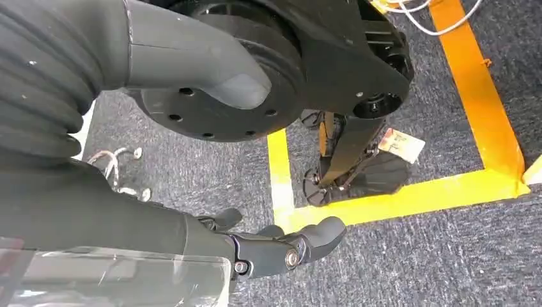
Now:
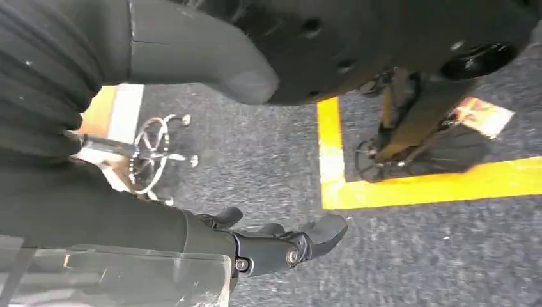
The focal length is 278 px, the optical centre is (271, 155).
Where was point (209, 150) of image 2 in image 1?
[162, 183]
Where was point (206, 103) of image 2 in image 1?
[159, 137]
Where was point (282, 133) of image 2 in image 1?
[235, 164]
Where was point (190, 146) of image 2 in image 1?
[141, 179]
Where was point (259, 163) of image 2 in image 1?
[214, 194]
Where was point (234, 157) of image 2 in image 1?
[188, 189]
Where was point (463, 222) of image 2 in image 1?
[396, 237]
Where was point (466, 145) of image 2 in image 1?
[393, 169]
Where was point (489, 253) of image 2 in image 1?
[417, 262]
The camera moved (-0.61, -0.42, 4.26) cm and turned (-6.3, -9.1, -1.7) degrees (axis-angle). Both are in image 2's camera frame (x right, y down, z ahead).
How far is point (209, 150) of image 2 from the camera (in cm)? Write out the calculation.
Same point in image 1: (162, 183)
Lens distortion: small
Corrected for the turn = (162, 183) rotated by (6.3, 9.1, 1.7) degrees = (210, 149)
Disparity in x = 210 - 209 = 1 px, too small to triangulate
Estimated depth ≈ 104.5 cm
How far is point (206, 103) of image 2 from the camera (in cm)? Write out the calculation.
Same point in image 1: (159, 137)
Lens distortion: small
Corrected for the turn = (159, 137) rotated by (6.3, 9.1, 1.7) degrees = (208, 105)
Disparity in x = 208 - 206 = 2 px, too small to triangulate
Estimated depth ≈ 112.8 cm
